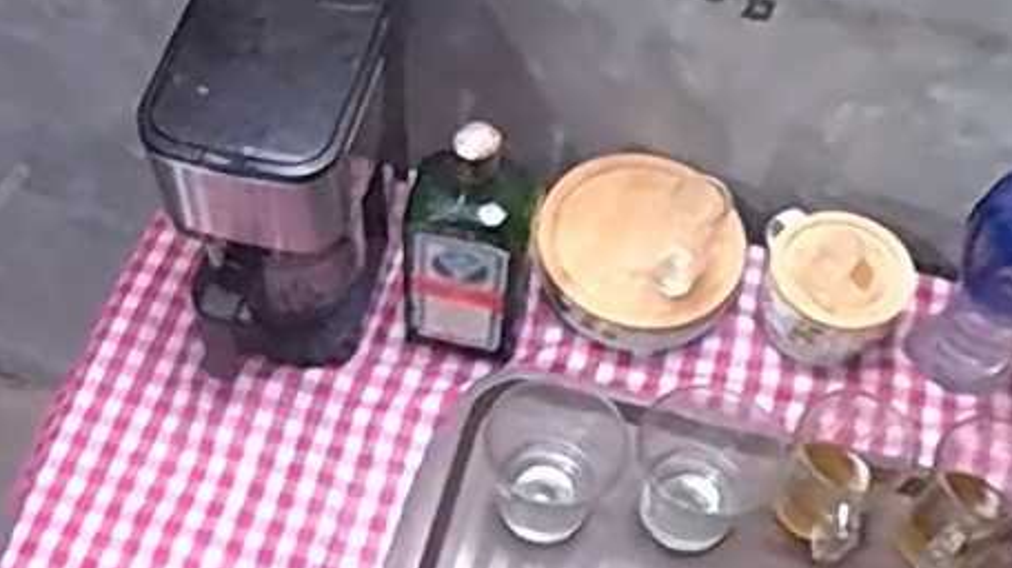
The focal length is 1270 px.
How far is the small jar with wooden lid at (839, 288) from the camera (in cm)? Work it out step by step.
Endpoints: (836, 210), (836, 367)
Real size ≈ 11.7 cm
Size in pixels = 367 - 210 = 157 px
Distance from the camera = focal length × real size / size in pixels = 1270 × 11.7 / 157 = 94.6 cm
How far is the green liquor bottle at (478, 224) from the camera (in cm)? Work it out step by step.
Endpoints: (478, 120), (453, 348)
Real size ≈ 16.4 cm
Size in pixels = √((478 - 453)² + (348 - 120)²) = 229 px
Distance from the camera = focal length × real size / size in pixels = 1270 × 16.4 / 229 = 91.0 cm
